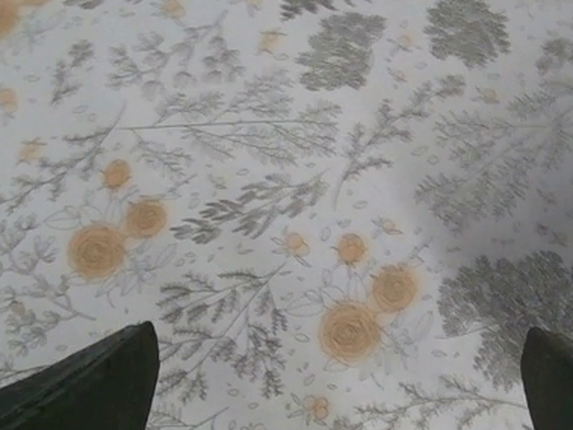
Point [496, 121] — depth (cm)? 44.4 cm, roughly.
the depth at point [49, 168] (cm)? The camera is 48.0 cm from point [49, 168].
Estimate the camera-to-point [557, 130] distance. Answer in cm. Point [557, 130] sits about 43.6 cm away.
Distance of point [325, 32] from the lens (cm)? It's 47.8 cm away.
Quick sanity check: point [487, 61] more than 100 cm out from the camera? No.
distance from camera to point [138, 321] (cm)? 44.2 cm, roughly.
